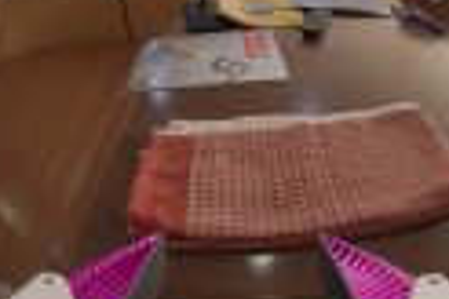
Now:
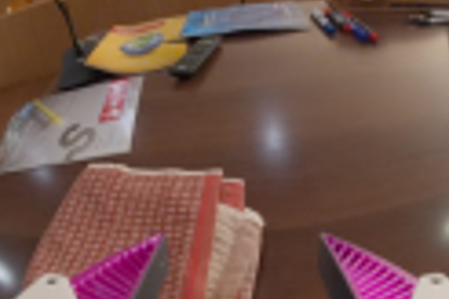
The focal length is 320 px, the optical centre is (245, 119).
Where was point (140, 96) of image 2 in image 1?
[278, 43]
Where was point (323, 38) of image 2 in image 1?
[405, 25]
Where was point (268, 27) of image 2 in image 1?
[362, 10]
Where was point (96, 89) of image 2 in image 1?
[229, 34]
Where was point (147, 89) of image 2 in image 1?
[281, 39]
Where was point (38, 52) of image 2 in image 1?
[84, 18]
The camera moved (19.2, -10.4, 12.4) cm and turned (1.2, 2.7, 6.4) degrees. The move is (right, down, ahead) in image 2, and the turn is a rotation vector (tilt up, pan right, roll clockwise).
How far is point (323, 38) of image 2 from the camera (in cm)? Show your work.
Same point in image 1: (405, 25)
Lens distortion: too large to triangulate
Depth by eye ≈ 62.0 cm
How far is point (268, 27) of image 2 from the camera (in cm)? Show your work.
Same point in image 1: (362, 10)
Lens distortion: too large to triangulate
Depth by eye ≈ 67.0 cm
